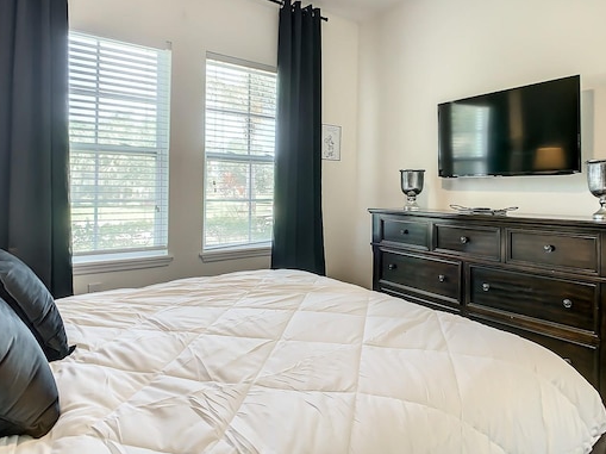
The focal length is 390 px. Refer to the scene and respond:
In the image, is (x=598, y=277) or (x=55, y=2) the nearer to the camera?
(x=598, y=277)

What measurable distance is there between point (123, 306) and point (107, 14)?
2014mm

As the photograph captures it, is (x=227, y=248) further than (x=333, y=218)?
No

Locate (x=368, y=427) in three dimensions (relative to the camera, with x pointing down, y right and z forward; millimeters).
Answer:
(408, 135, 818)

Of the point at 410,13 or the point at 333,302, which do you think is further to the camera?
the point at 410,13

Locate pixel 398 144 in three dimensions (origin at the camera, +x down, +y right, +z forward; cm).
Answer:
(-76, 88, 351)

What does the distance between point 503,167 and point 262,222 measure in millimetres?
1913

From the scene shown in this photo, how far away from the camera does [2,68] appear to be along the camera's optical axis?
7.04 feet

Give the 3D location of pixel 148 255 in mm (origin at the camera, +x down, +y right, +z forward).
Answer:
(198, -1105, 2834)

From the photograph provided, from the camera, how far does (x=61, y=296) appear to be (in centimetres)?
239

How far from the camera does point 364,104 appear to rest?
150 inches

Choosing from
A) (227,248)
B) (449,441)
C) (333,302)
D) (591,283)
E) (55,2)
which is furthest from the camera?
(227,248)

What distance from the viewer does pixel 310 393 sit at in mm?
928

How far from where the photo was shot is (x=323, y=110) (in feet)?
11.9

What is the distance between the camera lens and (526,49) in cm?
258

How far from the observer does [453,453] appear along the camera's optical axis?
32.3 inches

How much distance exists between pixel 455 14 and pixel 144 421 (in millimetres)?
3384

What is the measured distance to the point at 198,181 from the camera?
298cm

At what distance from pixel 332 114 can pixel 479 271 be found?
204cm

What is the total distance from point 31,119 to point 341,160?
2.48 m

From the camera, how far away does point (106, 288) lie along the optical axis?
2.66 metres

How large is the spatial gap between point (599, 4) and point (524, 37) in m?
0.44

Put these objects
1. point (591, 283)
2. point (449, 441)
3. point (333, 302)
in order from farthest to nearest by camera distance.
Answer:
1. point (591, 283)
2. point (333, 302)
3. point (449, 441)
